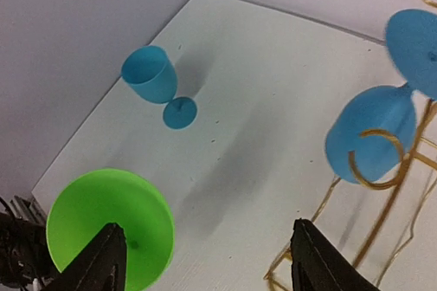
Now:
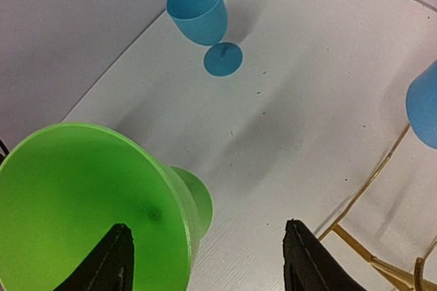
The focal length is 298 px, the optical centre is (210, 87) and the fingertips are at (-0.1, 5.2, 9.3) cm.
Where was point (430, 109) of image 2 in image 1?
[343, 151]
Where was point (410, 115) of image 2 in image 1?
[330, 157]
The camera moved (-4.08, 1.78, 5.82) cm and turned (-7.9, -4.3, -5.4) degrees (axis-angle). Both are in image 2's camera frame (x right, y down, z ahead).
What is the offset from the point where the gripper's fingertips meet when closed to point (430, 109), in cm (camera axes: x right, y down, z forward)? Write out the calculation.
Same point in image 1: (343, 151)
Lens distortion: too large to triangulate
Depth by eye: about 20.2 cm
Right of the camera: about 18.4 cm
Down from the camera: about 1.8 cm
Offset = (right, down, depth) - fingertips = (18.4, 1.8, 20.2) - (-0.1, 5.2, 9.3) = (18.5, -3.4, 10.9) cm
Between the fingers? no
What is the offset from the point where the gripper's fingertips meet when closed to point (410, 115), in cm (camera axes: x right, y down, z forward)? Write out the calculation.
Same point in image 1: (330, 157)
Lens distortion: too large to triangulate
Depth by eye: about 23.1 cm
Right of the camera: about 18.4 cm
Down from the camera: about 2.6 cm
Offset = (right, down, depth) - fingertips = (18.4, 2.6, 23.1) - (-0.1, 5.2, 9.3) = (18.5, -2.6, 13.8) cm
Between the fingers? no
